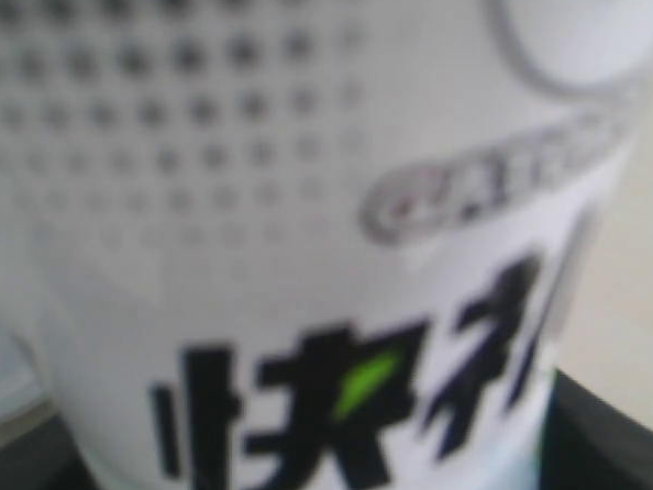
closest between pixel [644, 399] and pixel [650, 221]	pixel [644, 399]
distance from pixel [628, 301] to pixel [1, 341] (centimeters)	20
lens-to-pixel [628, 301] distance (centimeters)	17
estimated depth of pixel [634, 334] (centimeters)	16
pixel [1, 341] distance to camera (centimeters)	18
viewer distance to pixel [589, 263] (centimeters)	18
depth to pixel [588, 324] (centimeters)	17
